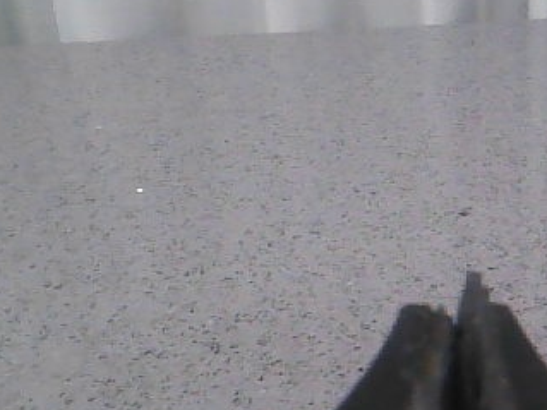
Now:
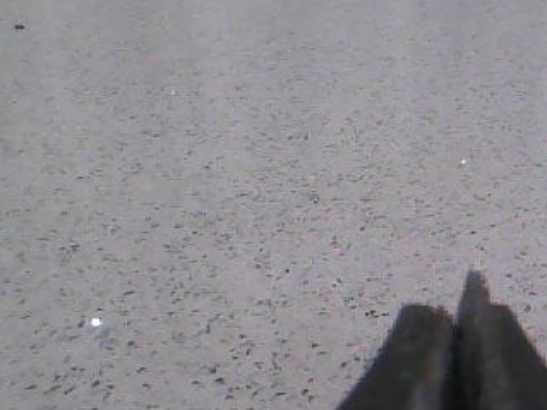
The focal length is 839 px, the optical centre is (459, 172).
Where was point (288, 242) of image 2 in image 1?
[194, 401]
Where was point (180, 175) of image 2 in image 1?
[86, 333]
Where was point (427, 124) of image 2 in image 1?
[315, 237]
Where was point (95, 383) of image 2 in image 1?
out of view
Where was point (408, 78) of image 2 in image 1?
[295, 179]
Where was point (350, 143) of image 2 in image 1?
[244, 270]
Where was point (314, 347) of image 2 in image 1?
out of view
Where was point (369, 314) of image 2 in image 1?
out of view
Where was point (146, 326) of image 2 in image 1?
out of view
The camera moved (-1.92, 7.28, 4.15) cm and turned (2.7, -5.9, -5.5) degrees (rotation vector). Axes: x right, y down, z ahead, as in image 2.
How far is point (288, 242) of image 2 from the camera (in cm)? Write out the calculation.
Same point in image 1: (194, 401)
Lens distortion: small
With the camera's turn undone = (194, 401) rotated by (-2.7, 5.9, 5.5) degrees = (261, 415)
Shift in y = 415 - 242 = 173 px
Pixels from centre = 415 - 172 = 243 px
Depth = (focal length × move down - pixels from centre × move ahead) / shift = (839 × 7.28 - 243 × 4.15) / 173 = (6107.92 - 1008.45) / 173 = 5099.47 / 173 = 29.5 cm
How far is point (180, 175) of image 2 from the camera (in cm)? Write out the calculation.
Same point in image 1: (86, 333)
Lens distortion: small
With the camera's turn undone = (86, 333) rotated by (-2.7, 5.9, 5.5) degrees = (167, 336)
Shift in y = 336 - 175 = 161 px
Pixels from centre = 336 - 172 = 164 px
Depth = (focal length × move down - pixels from centre × move ahead) / shift = (839 × 7.28 - 164 × 4.15) / 161 = (6107.92 - 680.6) / 161 = 5427.32 / 161 = 33.7 cm
